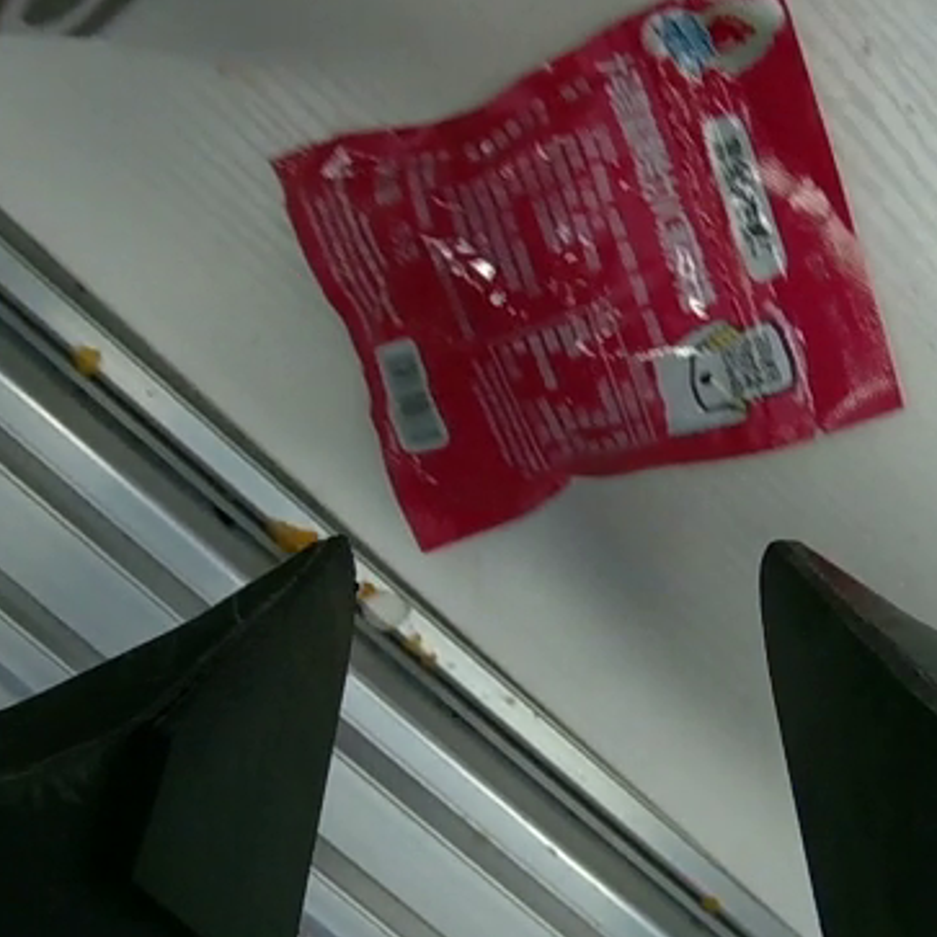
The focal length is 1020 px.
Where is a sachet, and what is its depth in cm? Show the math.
Location: (584, 249)
Endpoints: (353, 343), (841, 181)
Apparent size = √((841 - 353)² + (343 - 181)²) = 514 px
Physical size ≈ 10.0 cm
Distance = focal length × physical size / apparent size = 1020 × 10.0 / 514 = 19.8 cm
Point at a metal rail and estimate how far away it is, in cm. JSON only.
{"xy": [32, 481], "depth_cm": 22.2}
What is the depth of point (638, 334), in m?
0.196
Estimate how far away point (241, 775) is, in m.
0.098
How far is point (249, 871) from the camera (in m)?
0.100
